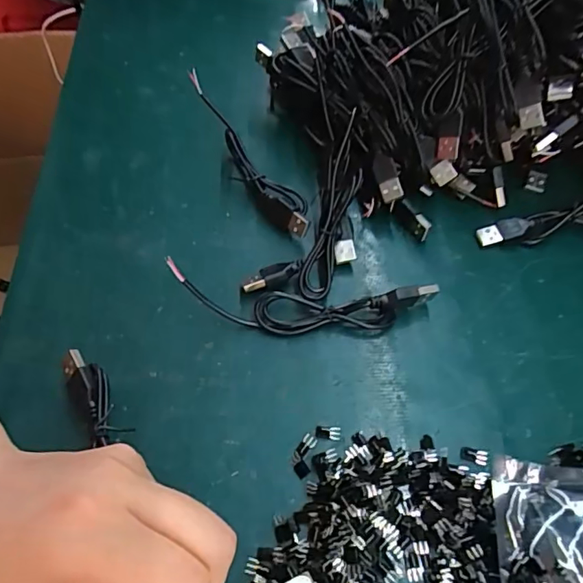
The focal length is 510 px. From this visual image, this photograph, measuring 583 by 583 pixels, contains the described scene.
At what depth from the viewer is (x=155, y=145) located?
0.359m

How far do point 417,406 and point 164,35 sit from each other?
38.4 centimetres

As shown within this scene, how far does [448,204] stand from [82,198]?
0.787 ft

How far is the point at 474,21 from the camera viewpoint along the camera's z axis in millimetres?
289

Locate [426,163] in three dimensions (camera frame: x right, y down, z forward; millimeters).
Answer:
(83, -79, 313)

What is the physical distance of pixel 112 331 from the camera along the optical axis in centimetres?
28.1

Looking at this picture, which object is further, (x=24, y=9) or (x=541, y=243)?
(x=24, y=9)

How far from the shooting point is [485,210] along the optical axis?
1.079ft

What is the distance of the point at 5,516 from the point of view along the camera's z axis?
0.156 meters

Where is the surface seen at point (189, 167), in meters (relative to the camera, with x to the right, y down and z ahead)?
(-0.071, -0.085, 0.350)

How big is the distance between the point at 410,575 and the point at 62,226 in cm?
27.6

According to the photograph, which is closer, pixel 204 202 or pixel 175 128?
pixel 204 202

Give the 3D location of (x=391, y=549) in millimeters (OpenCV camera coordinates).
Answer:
(44, 114, 223)

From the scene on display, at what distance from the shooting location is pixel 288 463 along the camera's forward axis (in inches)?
9.59

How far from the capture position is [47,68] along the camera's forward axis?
2.489ft

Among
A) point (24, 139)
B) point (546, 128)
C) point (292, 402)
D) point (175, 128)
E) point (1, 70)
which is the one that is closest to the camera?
point (292, 402)

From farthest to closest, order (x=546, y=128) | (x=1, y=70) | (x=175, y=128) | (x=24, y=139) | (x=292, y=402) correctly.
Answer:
1. (x=24, y=139)
2. (x=1, y=70)
3. (x=175, y=128)
4. (x=546, y=128)
5. (x=292, y=402)

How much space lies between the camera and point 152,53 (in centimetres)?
41.9

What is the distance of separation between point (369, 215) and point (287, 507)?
18.2 centimetres

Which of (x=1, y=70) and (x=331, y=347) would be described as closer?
(x=331, y=347)

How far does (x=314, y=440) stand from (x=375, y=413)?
0.116 feet

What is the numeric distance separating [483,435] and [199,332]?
158 mm

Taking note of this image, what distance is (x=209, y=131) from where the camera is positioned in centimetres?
37.0
